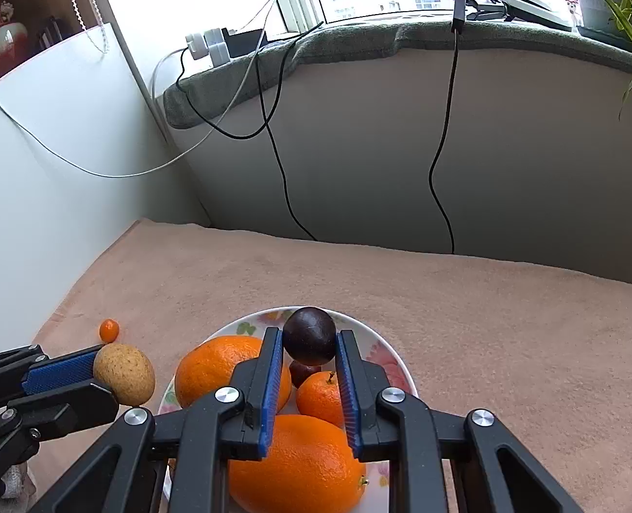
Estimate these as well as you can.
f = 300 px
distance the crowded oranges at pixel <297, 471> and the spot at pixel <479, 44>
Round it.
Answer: 14 inches
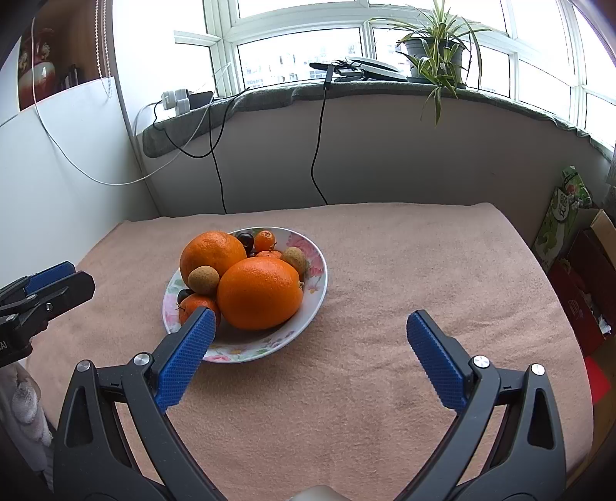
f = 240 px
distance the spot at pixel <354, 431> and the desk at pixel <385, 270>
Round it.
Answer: 7 inches
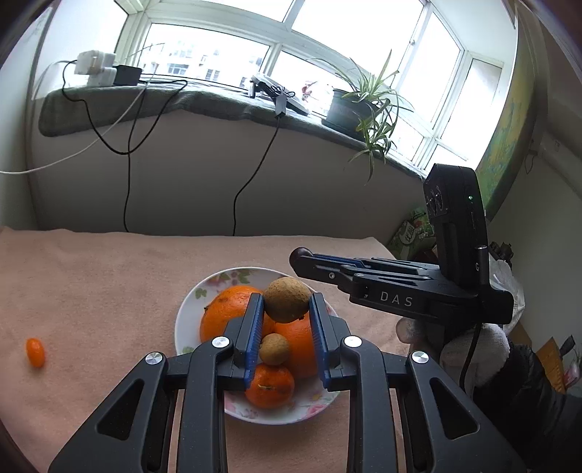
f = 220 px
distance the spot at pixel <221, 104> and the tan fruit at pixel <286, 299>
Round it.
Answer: 14 inches
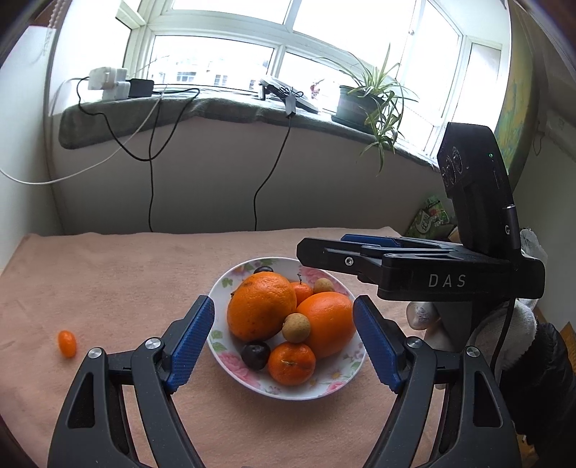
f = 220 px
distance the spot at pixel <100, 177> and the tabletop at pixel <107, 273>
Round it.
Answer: 9 inches
